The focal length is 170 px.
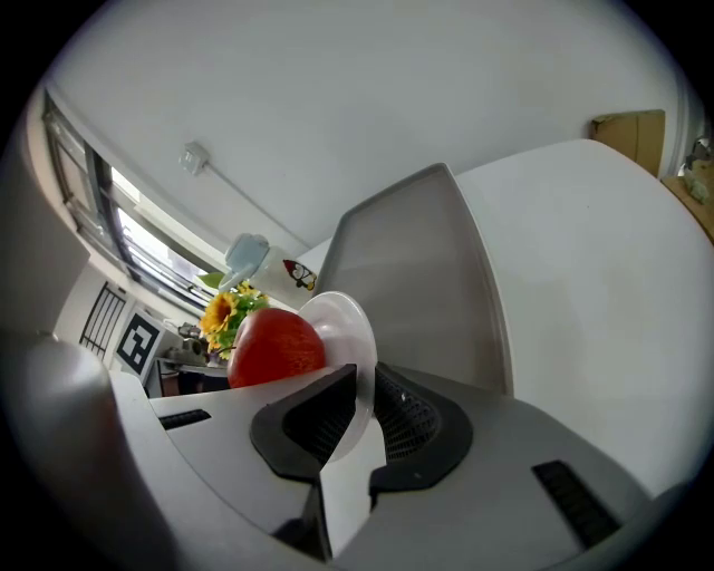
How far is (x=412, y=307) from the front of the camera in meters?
0.177

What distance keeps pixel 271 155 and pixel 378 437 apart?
2.024 ft

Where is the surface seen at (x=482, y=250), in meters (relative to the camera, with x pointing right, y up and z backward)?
(0.115, 0.032, -0.139)

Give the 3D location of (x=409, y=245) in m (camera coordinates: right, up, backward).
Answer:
(0.066, 0.052, -0.222)

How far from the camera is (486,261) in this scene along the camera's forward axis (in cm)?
13.0

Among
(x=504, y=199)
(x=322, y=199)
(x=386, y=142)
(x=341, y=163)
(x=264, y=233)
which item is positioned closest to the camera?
(x=504, y=199)

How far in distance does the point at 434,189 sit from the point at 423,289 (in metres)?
0.186

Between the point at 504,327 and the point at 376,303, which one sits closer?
the point at 504,327

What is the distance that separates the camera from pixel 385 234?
268 mm

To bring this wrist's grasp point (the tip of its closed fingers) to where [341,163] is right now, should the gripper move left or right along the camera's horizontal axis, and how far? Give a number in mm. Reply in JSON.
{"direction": "left", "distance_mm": 45}

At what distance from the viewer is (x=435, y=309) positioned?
6.26 inches

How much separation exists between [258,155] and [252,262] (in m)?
0.374

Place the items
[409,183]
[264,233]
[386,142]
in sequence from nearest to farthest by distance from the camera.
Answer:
[409,183] → [386,142] → [264,233]

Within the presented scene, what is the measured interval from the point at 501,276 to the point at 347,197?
0.452 metres

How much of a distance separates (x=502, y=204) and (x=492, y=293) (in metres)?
0.146

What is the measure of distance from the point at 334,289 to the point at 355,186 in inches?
12.92

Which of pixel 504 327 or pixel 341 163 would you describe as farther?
pixel 341 163

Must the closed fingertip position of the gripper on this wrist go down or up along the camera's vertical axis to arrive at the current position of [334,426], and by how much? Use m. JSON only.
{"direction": "down", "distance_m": 0.028}

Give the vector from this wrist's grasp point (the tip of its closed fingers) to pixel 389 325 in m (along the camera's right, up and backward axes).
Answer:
(0.039, 0.007, -0.077)

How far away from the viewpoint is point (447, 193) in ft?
0.718

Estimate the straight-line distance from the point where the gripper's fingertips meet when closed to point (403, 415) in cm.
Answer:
4.7

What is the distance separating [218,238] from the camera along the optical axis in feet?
1.984

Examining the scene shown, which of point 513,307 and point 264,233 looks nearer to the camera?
point 513,307

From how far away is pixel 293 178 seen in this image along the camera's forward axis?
1.396ft

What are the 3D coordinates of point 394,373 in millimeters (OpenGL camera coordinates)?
(19, -51, -89)

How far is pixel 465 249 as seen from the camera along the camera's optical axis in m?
0.163

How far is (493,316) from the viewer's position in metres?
0.115
